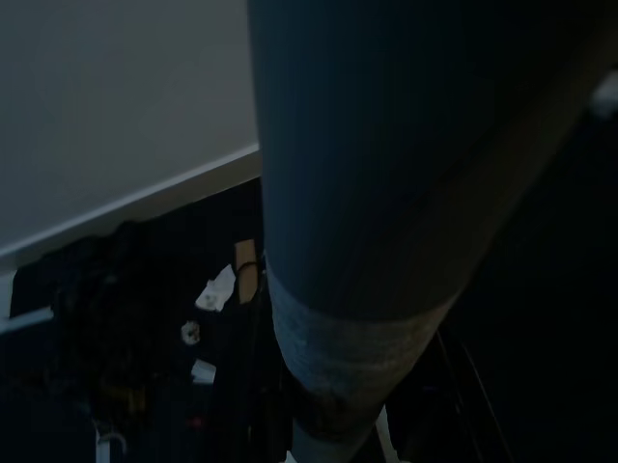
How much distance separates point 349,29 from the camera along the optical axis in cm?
3.8

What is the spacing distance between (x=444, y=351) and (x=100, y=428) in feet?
3.17

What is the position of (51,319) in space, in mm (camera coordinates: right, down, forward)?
(-635, 211, 943)

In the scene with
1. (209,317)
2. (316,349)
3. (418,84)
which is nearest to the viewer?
(418,84)

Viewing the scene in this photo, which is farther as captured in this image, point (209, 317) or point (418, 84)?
point (209, 317)

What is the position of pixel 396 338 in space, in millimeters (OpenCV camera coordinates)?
(13, 16, 59)

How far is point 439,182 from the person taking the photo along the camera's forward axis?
4.3 cm

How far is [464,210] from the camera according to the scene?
0.149 feet

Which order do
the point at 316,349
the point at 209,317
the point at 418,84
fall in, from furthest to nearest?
the point at 209,317, the point at 316,349, the point at 418,84

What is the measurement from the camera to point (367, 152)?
4.3 centimetres

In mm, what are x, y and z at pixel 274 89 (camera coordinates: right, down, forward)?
(-4, -17, 44)

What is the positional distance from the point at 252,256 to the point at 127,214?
34.5cm

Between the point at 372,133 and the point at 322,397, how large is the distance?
1.81 inches

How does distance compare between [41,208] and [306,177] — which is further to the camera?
[41,208]

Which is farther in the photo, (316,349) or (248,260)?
(248,260)

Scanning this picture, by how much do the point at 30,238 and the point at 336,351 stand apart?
3.693 ft

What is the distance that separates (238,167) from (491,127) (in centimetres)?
89.6

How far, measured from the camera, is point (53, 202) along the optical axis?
852 mm

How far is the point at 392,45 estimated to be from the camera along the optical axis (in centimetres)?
3.8

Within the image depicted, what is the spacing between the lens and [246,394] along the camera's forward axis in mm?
62

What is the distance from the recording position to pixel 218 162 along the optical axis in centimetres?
88.1

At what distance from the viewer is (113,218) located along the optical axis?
3.130 ft
